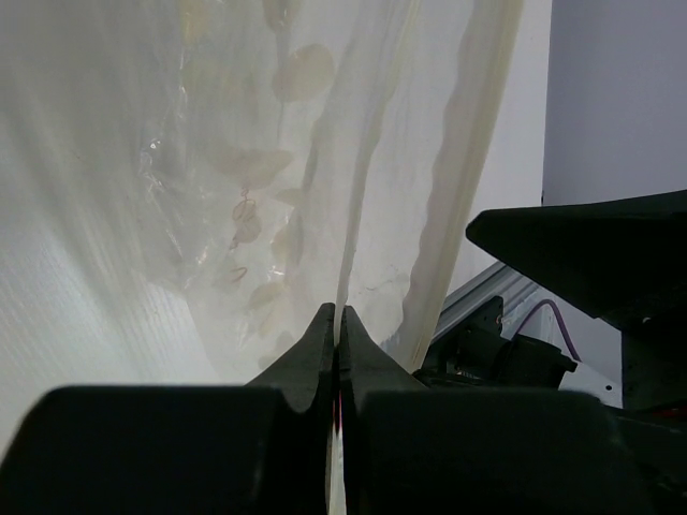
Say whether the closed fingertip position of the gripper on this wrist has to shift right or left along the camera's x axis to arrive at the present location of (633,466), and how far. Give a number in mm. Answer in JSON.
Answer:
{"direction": "right", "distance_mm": 23}

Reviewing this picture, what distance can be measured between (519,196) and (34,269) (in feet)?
1.88

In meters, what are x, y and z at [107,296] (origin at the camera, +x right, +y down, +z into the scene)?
(-0.150, 0.028, 0.266)

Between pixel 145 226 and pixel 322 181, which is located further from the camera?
pixel 322 181

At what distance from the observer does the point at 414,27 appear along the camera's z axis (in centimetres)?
39.0

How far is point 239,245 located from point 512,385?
14.48 inches

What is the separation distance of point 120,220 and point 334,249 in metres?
0.18

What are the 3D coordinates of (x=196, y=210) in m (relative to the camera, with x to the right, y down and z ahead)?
(-0.101, -0.030, 0.293)

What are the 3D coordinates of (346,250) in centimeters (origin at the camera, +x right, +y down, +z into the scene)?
(0.5, -0.3, 39.6)

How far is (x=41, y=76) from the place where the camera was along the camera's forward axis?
0.727ft

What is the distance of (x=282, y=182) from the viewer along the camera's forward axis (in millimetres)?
335

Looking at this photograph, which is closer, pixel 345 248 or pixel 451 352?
pixel 345 248

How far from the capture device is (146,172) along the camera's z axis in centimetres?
26.6

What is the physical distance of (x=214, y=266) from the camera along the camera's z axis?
12.23 inches

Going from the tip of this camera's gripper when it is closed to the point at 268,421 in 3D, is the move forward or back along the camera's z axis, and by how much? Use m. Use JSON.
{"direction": "back", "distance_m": 0.118}

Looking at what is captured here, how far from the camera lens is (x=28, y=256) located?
23.5 cm

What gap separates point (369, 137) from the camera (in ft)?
1.26

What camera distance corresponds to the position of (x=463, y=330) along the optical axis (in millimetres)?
553

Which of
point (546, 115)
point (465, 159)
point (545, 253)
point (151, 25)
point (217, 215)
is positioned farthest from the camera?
point (546, 115)

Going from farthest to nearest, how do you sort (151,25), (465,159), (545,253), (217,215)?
(465,159), (217,215), (151,25), (545,253)

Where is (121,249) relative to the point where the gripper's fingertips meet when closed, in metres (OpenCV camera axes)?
(-0.139, -0.022, 0.117)

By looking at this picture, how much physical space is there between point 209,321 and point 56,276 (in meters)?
0.11

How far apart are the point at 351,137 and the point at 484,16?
0.23m

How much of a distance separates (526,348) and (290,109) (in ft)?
1.27

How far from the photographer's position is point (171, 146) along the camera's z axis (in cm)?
27.2

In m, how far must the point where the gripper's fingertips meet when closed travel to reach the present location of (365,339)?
0.04

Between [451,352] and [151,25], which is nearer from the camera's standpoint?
[151,25]
